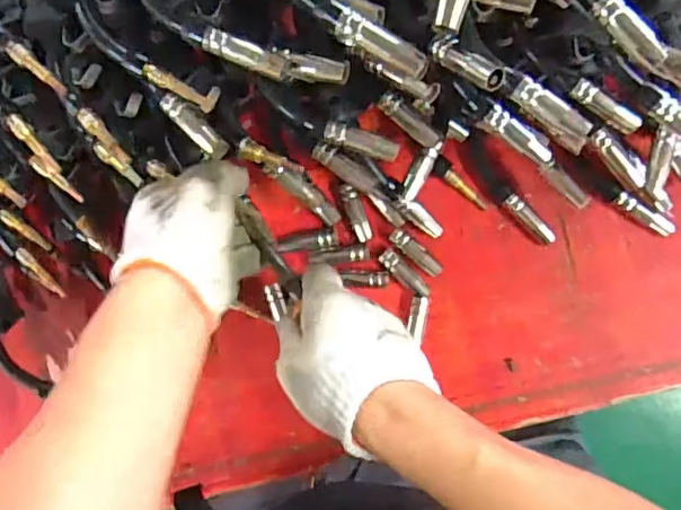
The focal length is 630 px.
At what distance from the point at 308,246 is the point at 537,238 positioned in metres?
0.198

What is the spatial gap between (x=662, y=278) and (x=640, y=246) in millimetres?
32

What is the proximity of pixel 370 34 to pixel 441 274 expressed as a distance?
0.820 ft

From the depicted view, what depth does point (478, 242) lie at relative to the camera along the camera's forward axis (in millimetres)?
550

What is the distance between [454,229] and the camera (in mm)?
548

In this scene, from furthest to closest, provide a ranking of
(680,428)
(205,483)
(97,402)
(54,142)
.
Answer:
(680,428) → (205,483) → (54,142) → (97,402)

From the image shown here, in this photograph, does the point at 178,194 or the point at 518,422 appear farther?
the point at 518,422

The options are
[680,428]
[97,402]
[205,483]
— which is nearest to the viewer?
[97,402]

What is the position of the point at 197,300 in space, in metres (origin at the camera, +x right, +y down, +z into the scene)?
(-0.084, 0.027, 0.372)

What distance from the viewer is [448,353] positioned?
0.549m

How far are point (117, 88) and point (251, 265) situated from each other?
0.169m

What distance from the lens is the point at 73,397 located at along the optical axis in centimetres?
31.2

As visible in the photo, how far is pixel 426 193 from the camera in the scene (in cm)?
54.6

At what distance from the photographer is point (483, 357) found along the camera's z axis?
1.780ft

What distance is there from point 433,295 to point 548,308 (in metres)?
0.099

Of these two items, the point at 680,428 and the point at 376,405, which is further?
the point at 680,428

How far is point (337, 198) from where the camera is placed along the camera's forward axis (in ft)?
1.815

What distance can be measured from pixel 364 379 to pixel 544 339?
0.224 meters

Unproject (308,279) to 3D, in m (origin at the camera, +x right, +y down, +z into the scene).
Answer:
(-0.023, 0.018, 0.463)

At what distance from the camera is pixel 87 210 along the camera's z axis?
57.5 centimetres

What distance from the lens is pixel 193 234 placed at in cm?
38.0

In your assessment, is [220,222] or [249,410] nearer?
[220,222]

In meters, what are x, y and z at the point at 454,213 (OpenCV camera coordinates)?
(0.099, -0.036, 0.548)
